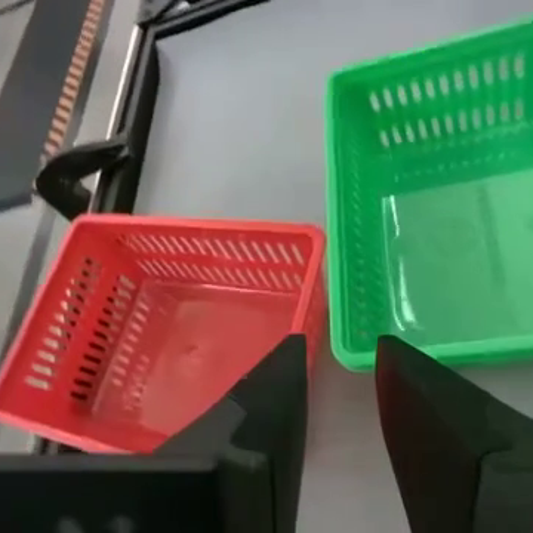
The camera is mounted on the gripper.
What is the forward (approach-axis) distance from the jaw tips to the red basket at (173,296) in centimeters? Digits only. 16.8
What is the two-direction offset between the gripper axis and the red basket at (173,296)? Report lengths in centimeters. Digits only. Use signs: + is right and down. -8.5, 5.7
